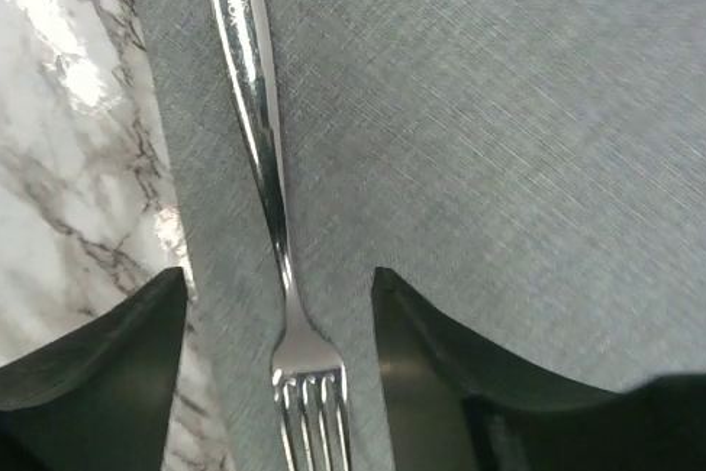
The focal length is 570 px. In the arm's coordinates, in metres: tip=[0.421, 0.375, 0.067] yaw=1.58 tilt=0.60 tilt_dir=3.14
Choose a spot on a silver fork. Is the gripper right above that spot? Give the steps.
Silver fork: pixel (308, 368)
Where the gripper would land: (280, 237)
Offset right in the image ~ 0.009 m
Offset up in the image ~ -0.051 m
Image right, in the arm's axes = (cos(yaw), sin(yaw)) = (cos(1.58), sin(1.58)) = (-0.009, 1.000)
Image up, in the arm's axes = (-sin(yaw), cos(yaw)) = (-1.000, -0.009)
Move = offset right * image right + offset up * image up = 0.009 * (-0.009, 1.000) + (-0.051) * (-1.000, -0.009) = (0.051, 0.009) m
New position = tip + move = (0.421, 0.375) + (0.051, 0.009) = (0.472, 0.384) m
Distance to move = sqrt(0.051**2 + 0.009**2) = 0.052 m
Lined up (within 0.02 m)? 0.052 >= 0.02, so no
